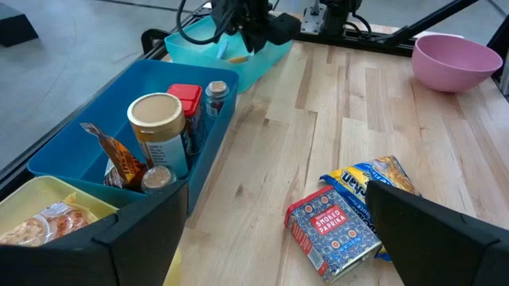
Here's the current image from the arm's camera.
[request] Treating the image as a 2D array with row 0 at the bottom, is the ramen packet at (348, 179) in a higher-numbered row than the tan-lidded jar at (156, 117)?
[reply] no
[request] From the camera's view, which side of the ramen packet at (348, 179) faces away from the tan-lidded jar, left or right, so a sideways reach there won't hit the tan-lidded jar?
[reply] right
[request] If you crop this photo from the bottom edge upward, is the ramen packet at (348, 179) the last of the two to be cut away, compared with the tan-lidded jar?
[reply] no
[request] Of the gripper's right or left sides in the wrist camera view, which one lacks the tan-lidded jar?
[reply] right
[request] If you counted objects on each side of the photo's vertical midline, which side's count, left or right, would leave out the blue plastic bin at (71, 158)?
[reply] right
[request] Taking min over x of the image's centre point and the ramen packet at (348, 179), which would be picked, the object or the centre?
[reply] the centre
